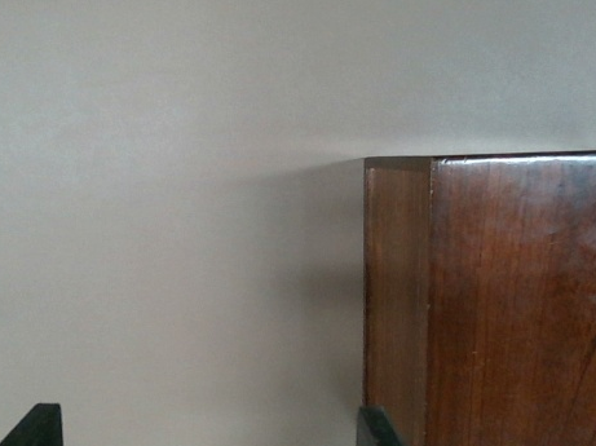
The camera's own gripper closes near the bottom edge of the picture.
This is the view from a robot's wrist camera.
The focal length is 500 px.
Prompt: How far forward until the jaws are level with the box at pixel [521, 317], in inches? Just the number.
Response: 8.6

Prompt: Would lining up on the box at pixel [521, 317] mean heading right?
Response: yes

